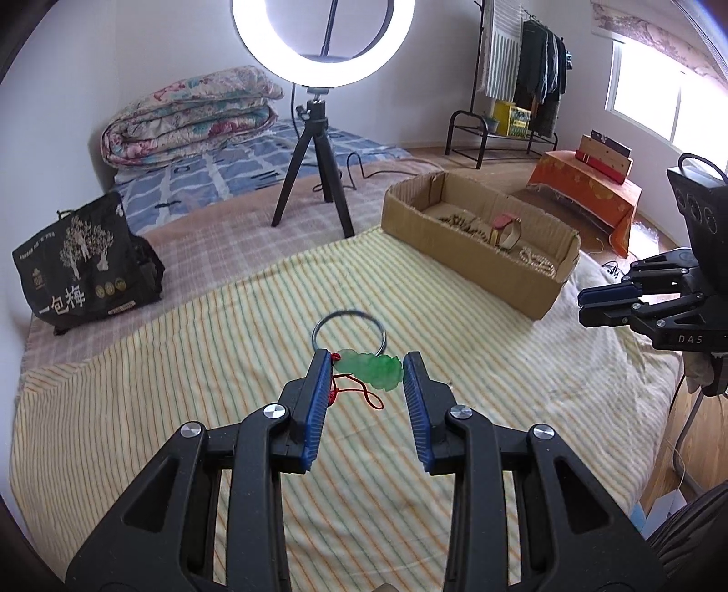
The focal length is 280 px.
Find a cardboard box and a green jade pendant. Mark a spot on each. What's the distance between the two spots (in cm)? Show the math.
Cardboard box: at (443, 241), depth: about 32.2 cm
Green jade pendant: at (382, 373), depth: about 11.9 cm
Difference across the image: about 12.6 cm
Depth difference = 32.2 - 11.9 = 20.3 cm
Distance = sqrt(difference across the image^2 + depth difference^2) = sqrt(12.6^2 + 20.3^2) = 23.9 cm
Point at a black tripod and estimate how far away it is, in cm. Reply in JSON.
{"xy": [314, 116], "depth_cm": 31.2}
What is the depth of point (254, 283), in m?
0.312
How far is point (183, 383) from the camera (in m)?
0.209
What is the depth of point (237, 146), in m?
0.877
